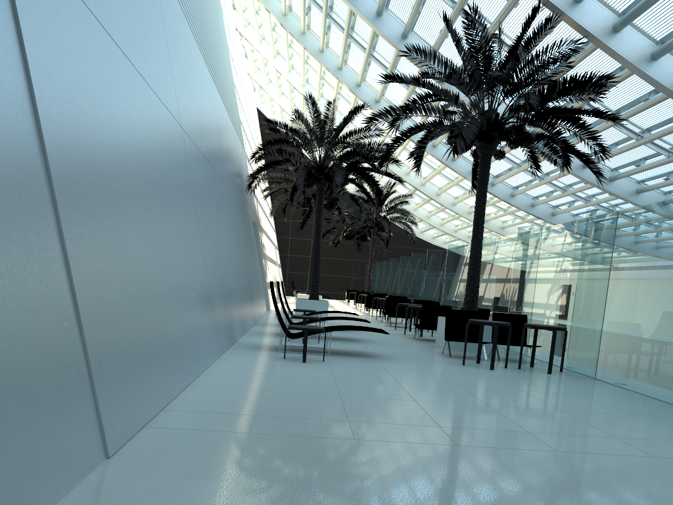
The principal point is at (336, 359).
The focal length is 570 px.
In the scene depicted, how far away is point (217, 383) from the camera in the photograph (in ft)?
20.9

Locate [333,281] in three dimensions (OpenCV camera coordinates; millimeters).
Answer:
(-218, -5709, 42272)

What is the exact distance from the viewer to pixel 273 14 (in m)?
22.1

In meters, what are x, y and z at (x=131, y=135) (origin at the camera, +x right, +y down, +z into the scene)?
(-1.89, -2.07, 5.30)

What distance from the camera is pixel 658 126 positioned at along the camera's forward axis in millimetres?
14238

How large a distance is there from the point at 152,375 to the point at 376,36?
17.3m

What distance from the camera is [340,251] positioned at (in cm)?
4201

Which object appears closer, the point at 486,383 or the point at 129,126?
the point at 129,126

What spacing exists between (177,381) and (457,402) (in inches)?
118

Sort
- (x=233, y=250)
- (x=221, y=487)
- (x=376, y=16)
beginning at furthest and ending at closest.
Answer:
(x=376, y=16)
(x=233, y=250)
(x=221, y=487)

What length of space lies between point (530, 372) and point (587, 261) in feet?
6.42

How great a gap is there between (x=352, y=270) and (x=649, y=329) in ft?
105

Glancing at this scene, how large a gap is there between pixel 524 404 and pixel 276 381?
2874 millimetres

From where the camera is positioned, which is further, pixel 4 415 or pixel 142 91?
pixel 142 91

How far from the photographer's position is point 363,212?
3133cm

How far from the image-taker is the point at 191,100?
942 cm

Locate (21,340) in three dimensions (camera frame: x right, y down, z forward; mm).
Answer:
(-1515, -88, 2756)

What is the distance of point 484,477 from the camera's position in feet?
12.5

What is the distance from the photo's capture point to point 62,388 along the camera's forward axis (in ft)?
10.3

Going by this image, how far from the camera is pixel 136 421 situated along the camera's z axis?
4.21 meters

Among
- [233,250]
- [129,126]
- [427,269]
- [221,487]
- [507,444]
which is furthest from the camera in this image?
[427,269]

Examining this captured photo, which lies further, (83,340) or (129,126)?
(129,126)

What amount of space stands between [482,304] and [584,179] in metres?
6.45
